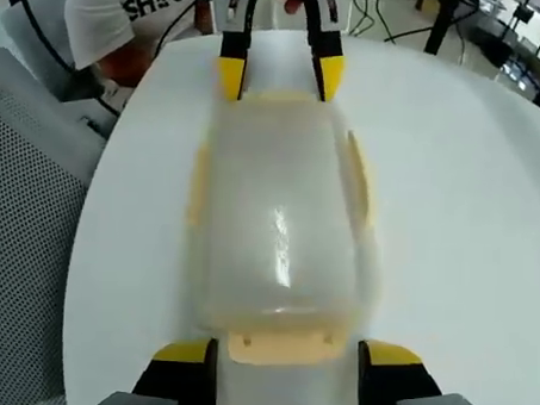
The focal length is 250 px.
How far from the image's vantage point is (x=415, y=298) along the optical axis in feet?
0.43

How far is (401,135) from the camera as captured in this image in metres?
0.20

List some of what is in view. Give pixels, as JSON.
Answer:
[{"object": "clear plastic food container", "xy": [278, 210]}, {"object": "white T-shirt", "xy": [141, 1]}]

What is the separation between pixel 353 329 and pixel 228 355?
7.2 centimetres

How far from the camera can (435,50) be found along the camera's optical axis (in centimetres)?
44.8

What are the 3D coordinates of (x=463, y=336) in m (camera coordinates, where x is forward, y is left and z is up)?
(0.115, -0.131, -0.087)

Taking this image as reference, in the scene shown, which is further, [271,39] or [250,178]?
[271,39]

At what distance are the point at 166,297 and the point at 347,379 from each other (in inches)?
4.58

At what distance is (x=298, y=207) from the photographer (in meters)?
0.16

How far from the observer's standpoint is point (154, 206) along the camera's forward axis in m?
0.17

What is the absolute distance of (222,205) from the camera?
16.4 centimetres

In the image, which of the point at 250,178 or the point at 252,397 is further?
the point at 250,178

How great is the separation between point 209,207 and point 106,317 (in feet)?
0.34

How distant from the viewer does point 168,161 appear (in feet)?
0.61

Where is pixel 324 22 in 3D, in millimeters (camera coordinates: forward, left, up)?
(154, -39, 140)

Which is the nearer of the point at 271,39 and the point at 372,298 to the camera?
the point at 372,298

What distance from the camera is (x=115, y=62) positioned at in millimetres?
401

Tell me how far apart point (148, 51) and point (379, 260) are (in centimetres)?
57.9
